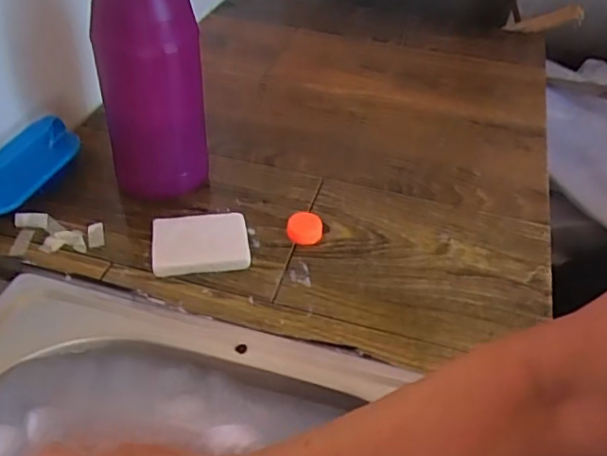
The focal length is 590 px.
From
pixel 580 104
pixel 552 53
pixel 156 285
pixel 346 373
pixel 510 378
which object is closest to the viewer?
pixel 510 378

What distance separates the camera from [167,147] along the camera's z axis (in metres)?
0.523

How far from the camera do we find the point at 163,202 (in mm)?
549

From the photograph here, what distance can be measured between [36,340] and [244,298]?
0.156 meters

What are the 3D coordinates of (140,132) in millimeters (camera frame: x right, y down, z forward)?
(-140, -81, 508)

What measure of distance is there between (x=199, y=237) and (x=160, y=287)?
53mm

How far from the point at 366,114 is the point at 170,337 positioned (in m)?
0.381

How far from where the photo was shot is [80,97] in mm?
640

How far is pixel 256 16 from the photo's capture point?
0.876 m

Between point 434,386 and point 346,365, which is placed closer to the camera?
point 434,386

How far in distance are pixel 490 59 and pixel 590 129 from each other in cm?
43.4

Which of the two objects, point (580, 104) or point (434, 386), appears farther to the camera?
point (580, 104)

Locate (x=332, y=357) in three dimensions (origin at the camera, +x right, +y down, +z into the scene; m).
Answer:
(0.021, 0.095, 0.436)

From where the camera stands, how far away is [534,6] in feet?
3.644

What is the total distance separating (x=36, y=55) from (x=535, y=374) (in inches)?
20.61

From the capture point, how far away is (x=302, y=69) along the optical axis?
77.7 cm

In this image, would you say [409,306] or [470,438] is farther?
[409,306]

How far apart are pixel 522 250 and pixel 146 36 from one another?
0.370 meters

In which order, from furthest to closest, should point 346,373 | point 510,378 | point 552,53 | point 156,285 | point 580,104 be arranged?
point 552,53
point 580,104
point 156,285
point 346,373
point 510,378

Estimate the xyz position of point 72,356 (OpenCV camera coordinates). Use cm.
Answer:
(-17.2, 9.5, 44.1)

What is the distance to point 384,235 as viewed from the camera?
0.541 m

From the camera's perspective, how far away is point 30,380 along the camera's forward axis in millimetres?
424

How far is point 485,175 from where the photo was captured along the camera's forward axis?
62.5 cm
